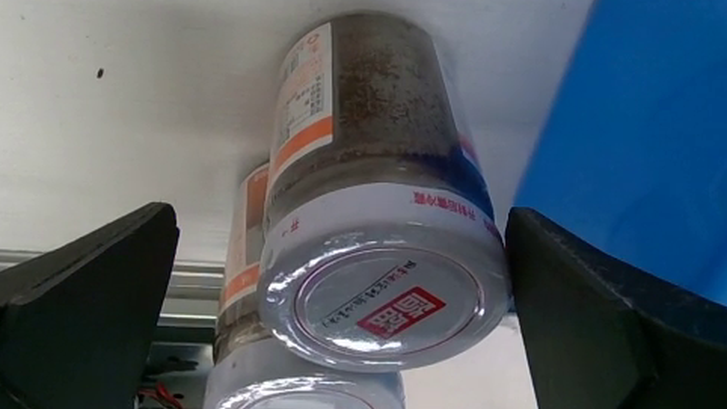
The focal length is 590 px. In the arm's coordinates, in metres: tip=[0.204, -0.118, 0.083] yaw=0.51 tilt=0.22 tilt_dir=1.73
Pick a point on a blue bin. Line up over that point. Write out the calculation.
Blue bin: pixel (693, 153)
Going straight down, the gripper lands at: (337, 218)
Gap right in the picture ~ 0.078 m
Gap up in the picture ~ 0.025 m
Picture right, in the arm's axes = (cos(yaw), sin(yaw)) = (cos(0.51), sin(0.51)) = (0.873, 0.488)
Picture up, in the arm's axes = (-sin(yaw), cos(yaw)) = (-0.488, 0.873)
Move = gap right * picture right + gap up * picture up = 0.078 * (0.873, 0.488) + 0.025 * (-0.488, 0.873) = (0.056, 0.060) m
Target = tip + move = (0.204, -0.118) + (0.056, 0.060) = (0.260, -0.058) m
Distance to move = sqrt(0.056**2 + 0.060**2) = 0.082 m
Lined up before the move (within 0.02 m)? 0.082 >= 0.02, so no
